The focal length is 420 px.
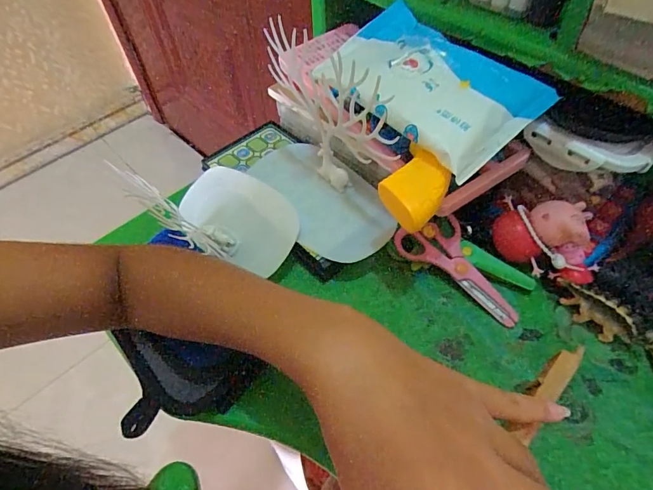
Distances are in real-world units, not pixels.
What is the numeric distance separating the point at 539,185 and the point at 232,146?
31.1 centimetres

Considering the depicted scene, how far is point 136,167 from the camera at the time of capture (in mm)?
1682

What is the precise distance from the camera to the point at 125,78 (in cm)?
162.3

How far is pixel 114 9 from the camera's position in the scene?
4.984 ft

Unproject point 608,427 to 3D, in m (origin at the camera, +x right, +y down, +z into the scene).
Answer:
(0.203, 0.131, 0.300)

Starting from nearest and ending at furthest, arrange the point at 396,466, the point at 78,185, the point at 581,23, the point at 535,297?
1. the point at 396,466
2. the point at 581,23
3. the point at 535,297
4. the point at 78,185

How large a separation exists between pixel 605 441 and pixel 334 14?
464 mm

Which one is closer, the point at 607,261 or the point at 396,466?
the point at 396,466

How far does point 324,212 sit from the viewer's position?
39.7 centimetres

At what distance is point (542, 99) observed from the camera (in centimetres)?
31.8

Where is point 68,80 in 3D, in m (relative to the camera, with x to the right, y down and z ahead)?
(-0.925, -0.590, 1.496)

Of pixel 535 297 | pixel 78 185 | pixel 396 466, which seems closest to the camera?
pixel 396 466

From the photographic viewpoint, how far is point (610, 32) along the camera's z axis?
28.5 centimetres

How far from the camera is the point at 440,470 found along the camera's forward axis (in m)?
0.18

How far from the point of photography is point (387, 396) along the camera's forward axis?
7.12 inches

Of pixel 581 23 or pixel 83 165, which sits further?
pixel 83 165

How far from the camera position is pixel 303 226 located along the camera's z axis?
1.274 ft

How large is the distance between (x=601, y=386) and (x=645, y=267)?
0.11 metres

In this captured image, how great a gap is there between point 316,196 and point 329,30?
20.1 cm

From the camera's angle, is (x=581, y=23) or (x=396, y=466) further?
(x=581, y=23)

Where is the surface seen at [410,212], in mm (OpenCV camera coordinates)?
(61, -24, 302)

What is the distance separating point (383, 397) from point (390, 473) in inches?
1.27

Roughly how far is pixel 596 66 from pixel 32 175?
5.761ft
